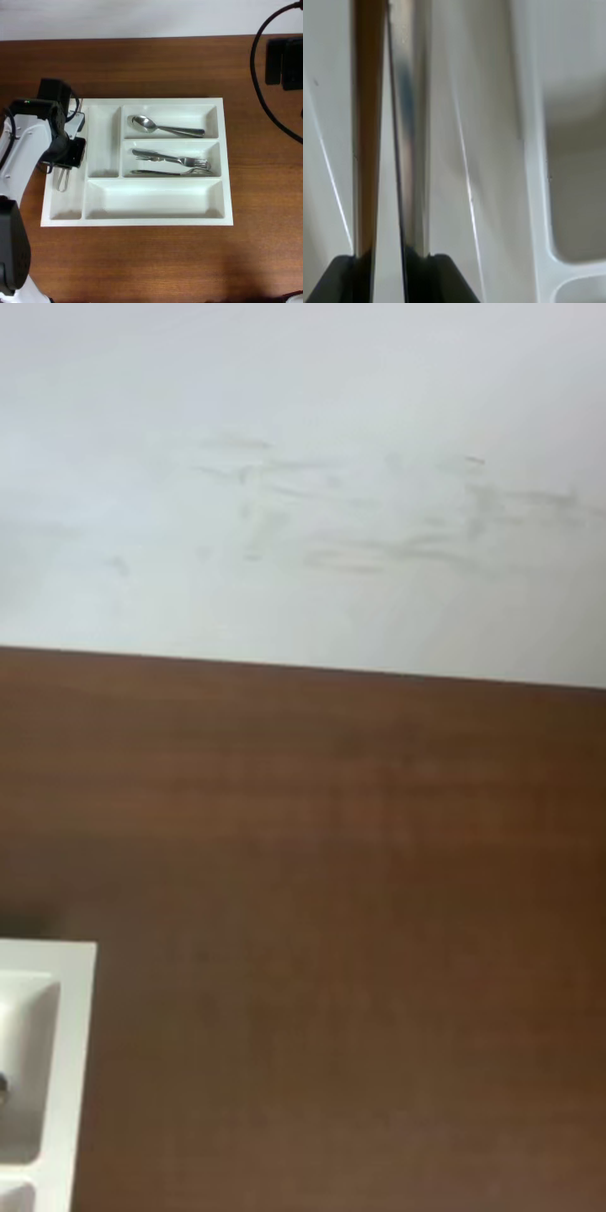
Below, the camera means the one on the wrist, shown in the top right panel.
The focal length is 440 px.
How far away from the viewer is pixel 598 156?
0.540 ft

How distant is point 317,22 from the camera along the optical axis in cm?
13.8

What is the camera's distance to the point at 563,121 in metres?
0.162

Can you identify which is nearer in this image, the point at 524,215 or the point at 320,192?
the point at 524,215

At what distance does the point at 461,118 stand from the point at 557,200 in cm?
4.2

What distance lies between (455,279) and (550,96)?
0.094 m

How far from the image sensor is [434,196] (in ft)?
0.559

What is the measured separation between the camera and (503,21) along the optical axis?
0.472 feet

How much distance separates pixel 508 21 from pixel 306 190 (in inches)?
3.59

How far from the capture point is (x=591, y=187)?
0.154 m

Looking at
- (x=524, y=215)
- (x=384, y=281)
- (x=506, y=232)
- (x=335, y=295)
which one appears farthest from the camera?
(x=384, y=281)

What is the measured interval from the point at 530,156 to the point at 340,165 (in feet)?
0.252

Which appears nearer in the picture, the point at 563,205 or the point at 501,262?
the point at 563,205

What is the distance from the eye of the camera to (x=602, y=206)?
0.480 ft

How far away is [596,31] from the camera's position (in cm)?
15.0

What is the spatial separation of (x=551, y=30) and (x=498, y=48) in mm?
19

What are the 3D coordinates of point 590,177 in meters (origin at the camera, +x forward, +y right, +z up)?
(0.157, 0.046, -0.009)

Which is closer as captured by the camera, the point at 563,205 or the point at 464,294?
the point at 464,294

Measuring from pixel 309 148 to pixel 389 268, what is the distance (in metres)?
0.063

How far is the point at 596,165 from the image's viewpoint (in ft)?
0.528

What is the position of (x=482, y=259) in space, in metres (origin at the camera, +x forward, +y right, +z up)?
(0.185, 0.011, -0.044)

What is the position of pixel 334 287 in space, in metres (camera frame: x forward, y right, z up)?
(0.076, -0.021, -0.024)

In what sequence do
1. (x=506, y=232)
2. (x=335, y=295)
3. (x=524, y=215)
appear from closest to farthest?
(x=335, y=295)
(x=524, y=215)
(x=506, y=232)
